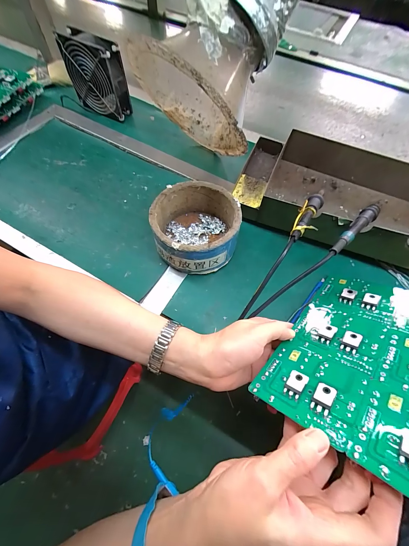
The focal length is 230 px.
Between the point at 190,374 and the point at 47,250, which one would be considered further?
the point at 47,250

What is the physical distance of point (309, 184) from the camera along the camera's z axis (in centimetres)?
42.9

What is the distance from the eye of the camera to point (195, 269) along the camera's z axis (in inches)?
12.85

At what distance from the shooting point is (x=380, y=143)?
0.521 m

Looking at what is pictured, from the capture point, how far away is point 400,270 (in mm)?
357

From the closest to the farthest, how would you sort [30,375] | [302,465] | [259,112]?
[302,465], [30,375], [259,112]

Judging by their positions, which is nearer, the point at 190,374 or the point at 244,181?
the point at 190,374

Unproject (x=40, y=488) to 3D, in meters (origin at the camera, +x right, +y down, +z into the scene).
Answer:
(-0.553, 0.722, 0.784)

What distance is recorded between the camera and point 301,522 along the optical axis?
0.151m

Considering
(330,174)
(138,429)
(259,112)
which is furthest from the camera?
(138,429)

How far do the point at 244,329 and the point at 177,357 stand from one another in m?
0.074

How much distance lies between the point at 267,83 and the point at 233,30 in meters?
0.405

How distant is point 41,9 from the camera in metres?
0.510

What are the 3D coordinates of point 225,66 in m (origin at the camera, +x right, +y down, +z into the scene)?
(0.028, -0.276, 0.313)

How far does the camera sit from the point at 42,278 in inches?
10.51

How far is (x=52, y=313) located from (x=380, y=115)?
0.819 meters

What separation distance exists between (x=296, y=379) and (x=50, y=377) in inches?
14.25

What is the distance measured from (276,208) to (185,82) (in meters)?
0.283

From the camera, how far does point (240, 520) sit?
0.152 m

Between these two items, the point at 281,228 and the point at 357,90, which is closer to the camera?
the point at 281,228

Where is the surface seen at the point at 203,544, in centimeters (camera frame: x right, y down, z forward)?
(-0.1, 18.4, 15.8)

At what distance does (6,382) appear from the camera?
0.257 meters

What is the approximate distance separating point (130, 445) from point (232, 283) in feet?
2.885
